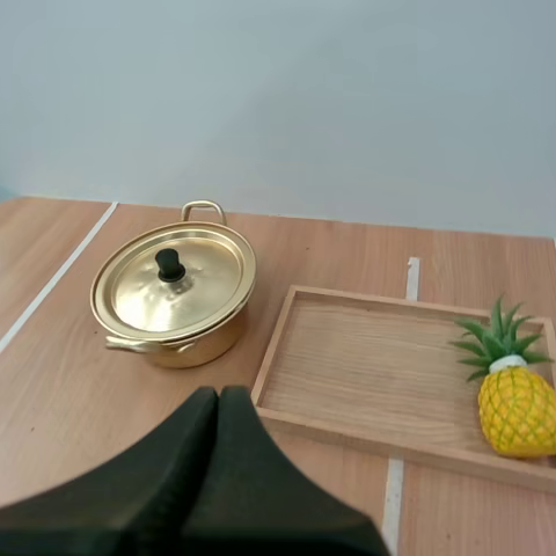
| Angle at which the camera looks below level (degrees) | 44 deg |
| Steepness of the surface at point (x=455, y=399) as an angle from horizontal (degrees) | 1 deg |
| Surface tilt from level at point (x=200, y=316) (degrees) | 4 deg |
